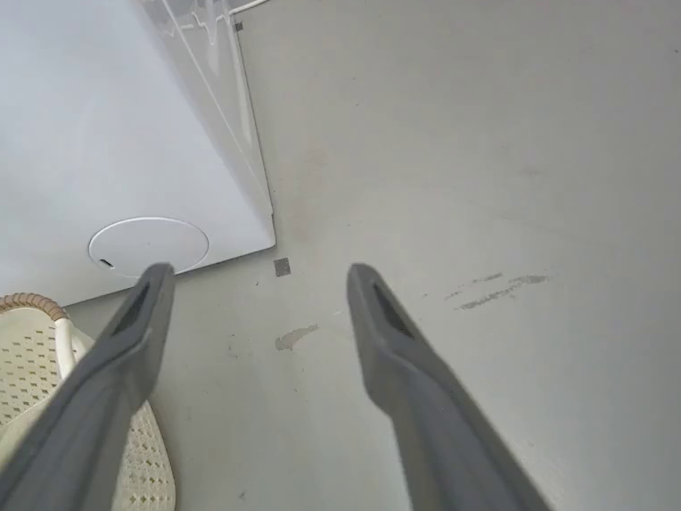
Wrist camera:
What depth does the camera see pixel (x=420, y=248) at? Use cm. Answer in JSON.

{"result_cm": 49.7}

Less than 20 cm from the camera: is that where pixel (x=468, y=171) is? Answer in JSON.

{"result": false}

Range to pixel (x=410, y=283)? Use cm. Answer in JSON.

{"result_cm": 47.9}

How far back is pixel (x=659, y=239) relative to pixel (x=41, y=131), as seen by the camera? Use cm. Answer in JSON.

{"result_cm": 18.2}

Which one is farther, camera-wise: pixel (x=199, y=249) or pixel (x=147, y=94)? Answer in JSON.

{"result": "pixel (x=199, y=249)"}

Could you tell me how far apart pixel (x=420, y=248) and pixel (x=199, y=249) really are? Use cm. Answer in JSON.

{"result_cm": 23.6}

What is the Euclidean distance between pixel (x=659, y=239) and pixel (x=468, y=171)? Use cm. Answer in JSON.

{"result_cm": 18.5}

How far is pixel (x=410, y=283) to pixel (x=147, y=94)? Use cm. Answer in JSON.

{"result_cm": 31.1}

